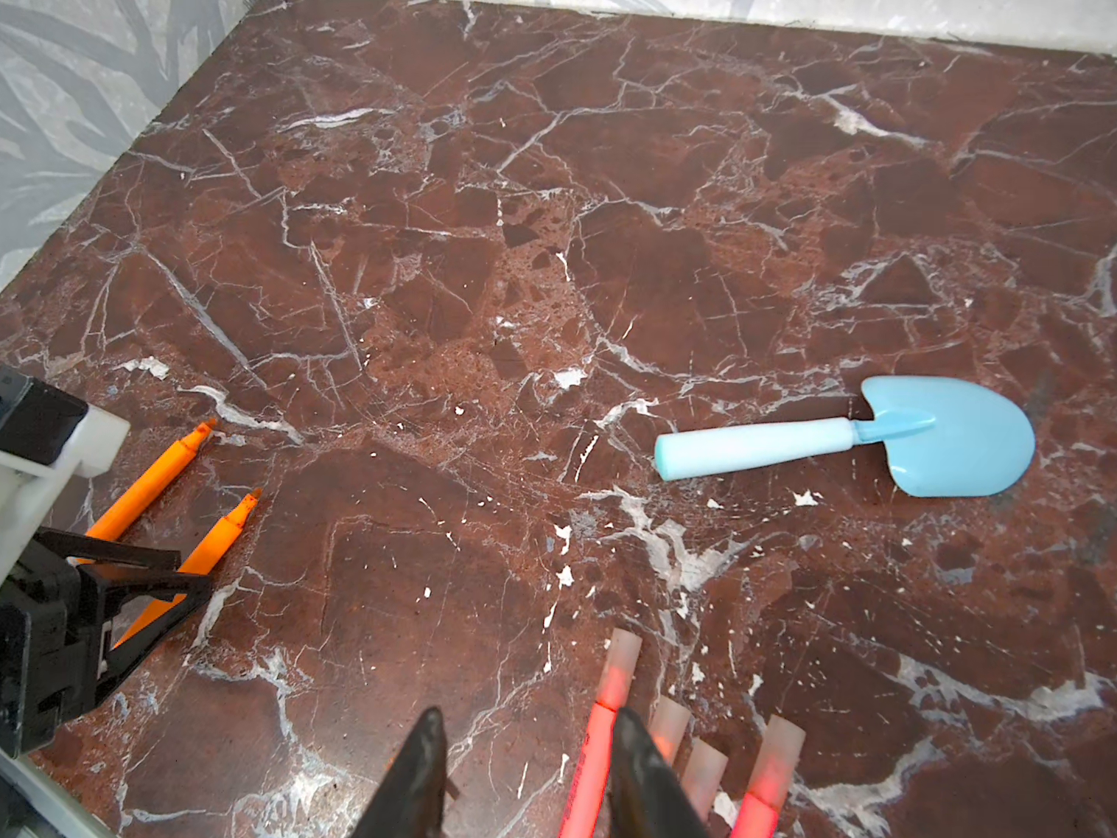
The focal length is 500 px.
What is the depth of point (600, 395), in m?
0.329
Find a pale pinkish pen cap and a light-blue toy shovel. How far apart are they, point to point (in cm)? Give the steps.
Pale pinkish pen cap: at (625, 643), depth ≈ 25.9 cm
Light-blue toy shovel: at (954, 434), depth ≈ 26.7 cm
Gap across the image ≈ 20.6 cm
Depth gap = 26.7 - 25.9 = 0.8 cm
Distance = sqrt(gap across the image^2 + depth gap^2) = sqrt(20.6^2 + 0.8^2) = 20.6 cm
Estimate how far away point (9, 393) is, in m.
0.210
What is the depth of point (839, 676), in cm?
24.9
